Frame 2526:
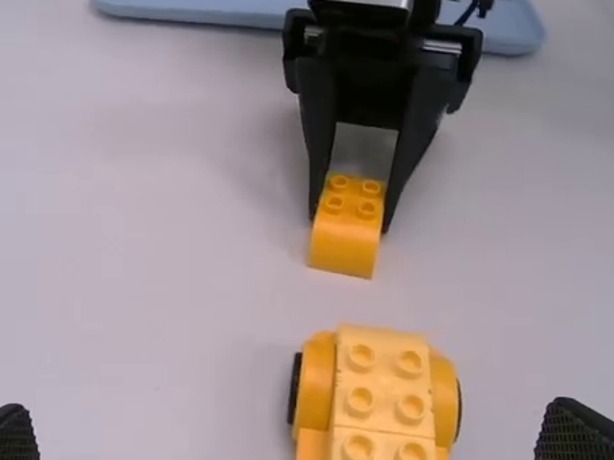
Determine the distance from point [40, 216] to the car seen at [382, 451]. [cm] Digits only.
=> 20.8
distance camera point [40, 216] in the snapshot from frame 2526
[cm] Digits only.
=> 26.7
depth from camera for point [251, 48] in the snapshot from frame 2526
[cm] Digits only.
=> 41.0
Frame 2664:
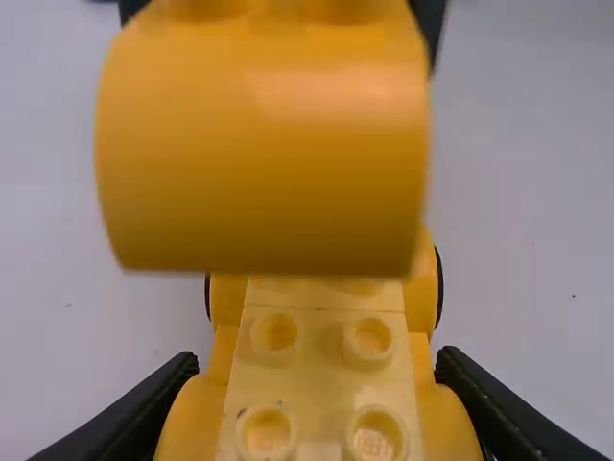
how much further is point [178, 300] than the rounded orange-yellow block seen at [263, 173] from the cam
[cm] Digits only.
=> 8.6
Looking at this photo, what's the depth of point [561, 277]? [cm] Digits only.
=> 12.7
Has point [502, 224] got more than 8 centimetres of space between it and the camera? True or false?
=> true
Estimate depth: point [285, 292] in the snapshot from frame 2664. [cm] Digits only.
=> 7.5
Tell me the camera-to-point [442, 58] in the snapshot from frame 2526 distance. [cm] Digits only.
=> 25.7
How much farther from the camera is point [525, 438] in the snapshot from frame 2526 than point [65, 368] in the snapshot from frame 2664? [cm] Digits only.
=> 9.9
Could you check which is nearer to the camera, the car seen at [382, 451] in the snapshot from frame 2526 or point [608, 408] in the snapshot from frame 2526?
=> car seen at [382, 451] in the snapshot from frame 2526
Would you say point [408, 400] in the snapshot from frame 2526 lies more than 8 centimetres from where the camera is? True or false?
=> true
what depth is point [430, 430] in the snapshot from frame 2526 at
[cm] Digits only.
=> 16.4
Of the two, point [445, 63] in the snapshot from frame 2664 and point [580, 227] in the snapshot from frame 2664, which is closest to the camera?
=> point [580, 227] in the snapshot from frame 2664
